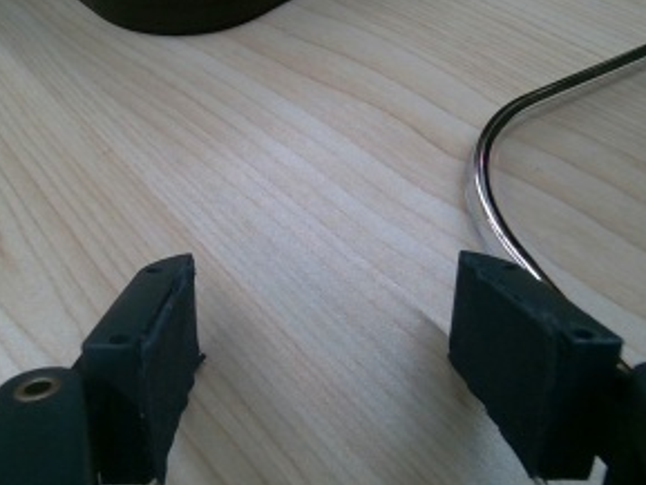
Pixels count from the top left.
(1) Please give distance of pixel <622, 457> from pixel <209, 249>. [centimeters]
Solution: Approximately 8.9 cm.
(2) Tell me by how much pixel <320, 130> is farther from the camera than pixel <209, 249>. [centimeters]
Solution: Approximately 2.4 cm.
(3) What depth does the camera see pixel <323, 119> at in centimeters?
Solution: Approximately 14.4 cm.
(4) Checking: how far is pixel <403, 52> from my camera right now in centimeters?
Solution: Approximately 16.3 cm.
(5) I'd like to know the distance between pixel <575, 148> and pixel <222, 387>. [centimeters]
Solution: Approximately 11.6 cm.
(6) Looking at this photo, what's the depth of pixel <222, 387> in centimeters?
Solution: Approximately 10.0 cm.
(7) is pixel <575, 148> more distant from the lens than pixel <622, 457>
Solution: Yes.
